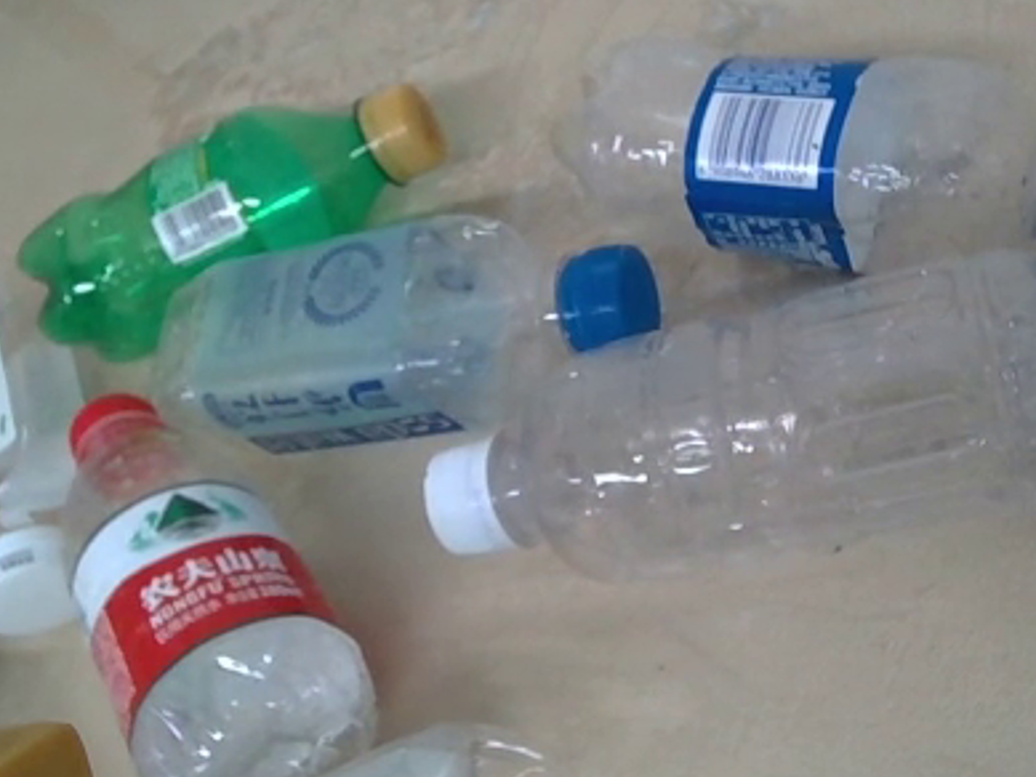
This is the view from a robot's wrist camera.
To grasp the yellow cap at (398, 123), the gripper must open about 25 mm.
The image puts the yellow cap at (398, 123) at a depth of 348 mm.
The z-distance from the camera to the green bottle at (280, 179) is 349 mm.
